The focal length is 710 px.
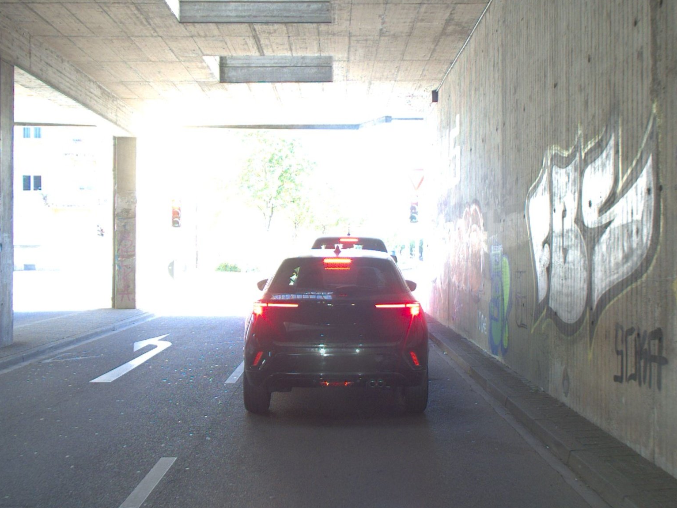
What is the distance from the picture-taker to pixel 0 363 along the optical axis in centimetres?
940

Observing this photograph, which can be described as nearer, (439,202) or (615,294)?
(615,294)

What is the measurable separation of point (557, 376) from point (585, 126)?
7.88ft

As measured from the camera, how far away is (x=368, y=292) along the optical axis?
6516 millimetres

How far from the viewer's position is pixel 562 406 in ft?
22.2

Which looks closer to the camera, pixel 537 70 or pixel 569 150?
pixel 569 150

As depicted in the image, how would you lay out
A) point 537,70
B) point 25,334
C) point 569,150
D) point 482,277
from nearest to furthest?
point 569,150 < point 537,70 < point 482,277 < point 25,334

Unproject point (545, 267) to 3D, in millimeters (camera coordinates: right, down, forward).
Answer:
(2236, 146, 7619)

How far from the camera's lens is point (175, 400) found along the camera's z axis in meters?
7.43

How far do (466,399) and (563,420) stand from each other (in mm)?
885

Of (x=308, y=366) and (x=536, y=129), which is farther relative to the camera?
(x=536, y=129)

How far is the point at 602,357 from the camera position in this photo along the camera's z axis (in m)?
5.96

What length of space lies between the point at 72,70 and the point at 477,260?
321 inches

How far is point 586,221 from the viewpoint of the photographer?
6.38 metres

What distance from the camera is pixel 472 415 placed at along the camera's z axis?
6.80m

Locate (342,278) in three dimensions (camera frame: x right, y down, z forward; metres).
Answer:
(0.03, 0.20, 6.38)

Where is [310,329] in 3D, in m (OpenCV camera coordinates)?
(-0.25, 0.66, 6.53)

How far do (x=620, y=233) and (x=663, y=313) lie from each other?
88cm

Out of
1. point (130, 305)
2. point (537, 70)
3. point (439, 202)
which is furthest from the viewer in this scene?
point (130, 305)

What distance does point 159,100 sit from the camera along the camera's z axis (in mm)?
16128

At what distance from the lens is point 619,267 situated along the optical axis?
559 cm

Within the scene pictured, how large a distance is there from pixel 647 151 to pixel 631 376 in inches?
63.0

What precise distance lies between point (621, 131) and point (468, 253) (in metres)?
6.65
